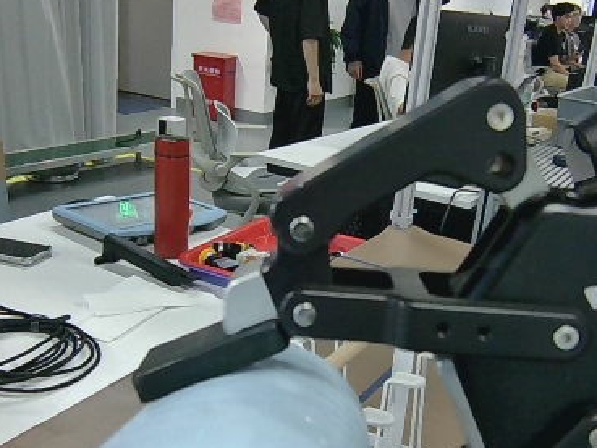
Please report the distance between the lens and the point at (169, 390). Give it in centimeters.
16.9cm.
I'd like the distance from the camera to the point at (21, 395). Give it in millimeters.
922mm.
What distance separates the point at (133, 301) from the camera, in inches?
47.3in.
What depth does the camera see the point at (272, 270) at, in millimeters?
167mm.
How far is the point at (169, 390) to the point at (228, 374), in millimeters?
14mm.
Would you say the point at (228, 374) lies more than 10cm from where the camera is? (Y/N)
Y.
